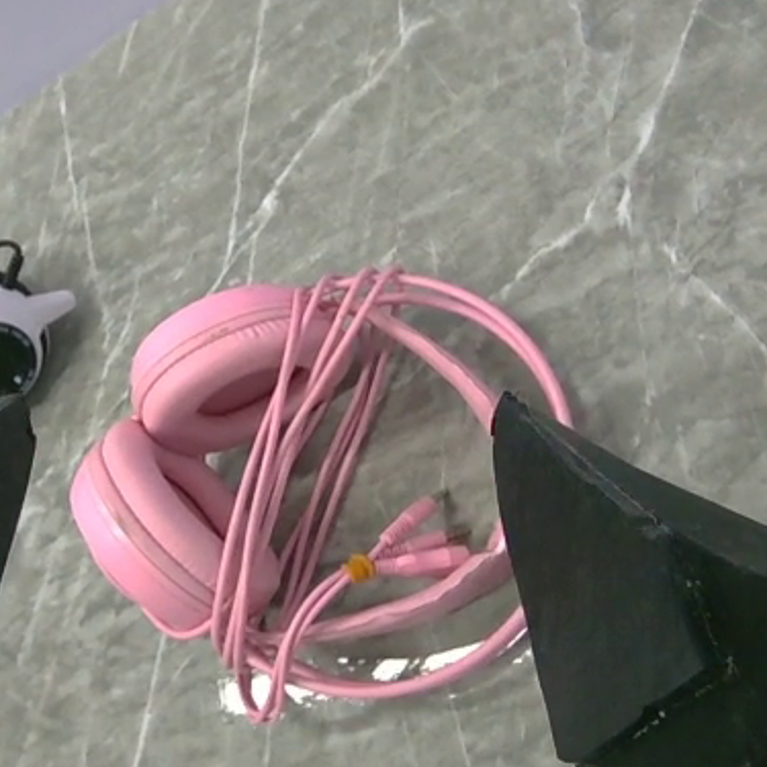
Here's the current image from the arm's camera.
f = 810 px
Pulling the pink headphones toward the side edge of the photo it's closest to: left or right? left
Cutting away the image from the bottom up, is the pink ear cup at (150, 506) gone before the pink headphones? yes
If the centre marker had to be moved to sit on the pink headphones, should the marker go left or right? left
